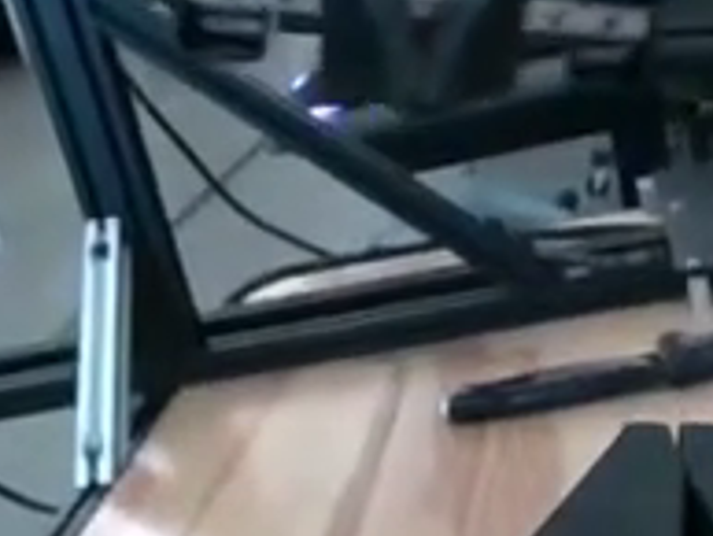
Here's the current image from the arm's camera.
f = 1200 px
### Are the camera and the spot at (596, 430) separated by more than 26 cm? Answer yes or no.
Yes

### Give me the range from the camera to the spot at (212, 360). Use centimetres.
72.6 cm

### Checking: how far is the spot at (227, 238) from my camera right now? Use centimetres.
85.7 cm

